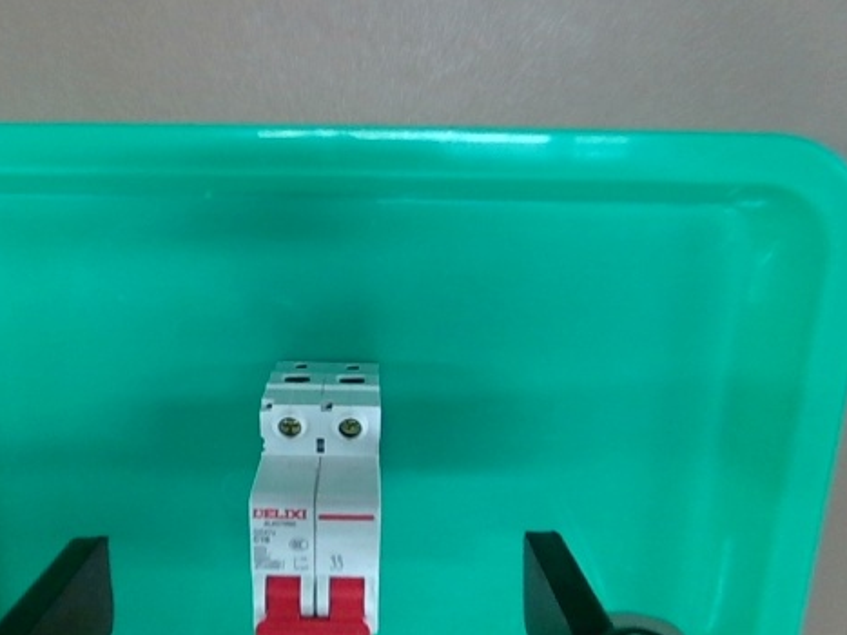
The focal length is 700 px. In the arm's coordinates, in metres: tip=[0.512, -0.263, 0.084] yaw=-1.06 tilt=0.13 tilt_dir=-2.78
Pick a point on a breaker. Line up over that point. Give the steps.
Breaker: pixel (318, 488)
Where the gripper would land: (324, 487)
Gap right in the picture ≈ -0.002 m
Gap up in the picture ≈ -0.001 m
Picture right, in the arm's axes = (cos(yaw), sin(yaw)) = (cos(-1.06), sin(-1.06)) = (0.489, -0.872)
Picture up, in the arm's axes = (-sin(yaw), cos(yaw)) = (0.872, 0.489)
Move = gap right × picture right + gap up × picture up = -0.002 × (0.489, -0.872) + (-0.001) × (0.872, 0.489) = (-0.002, 0.001) m
Target = tip + move = (0.512, -0.263) + (-0.002, 0.001) = (0.510, -0.262) m
Length of the move = √((-0.002)² + 0.001²) = 0.002 m
Lined up already (within 0.02 m)? 0.002 < 0.02, so yes
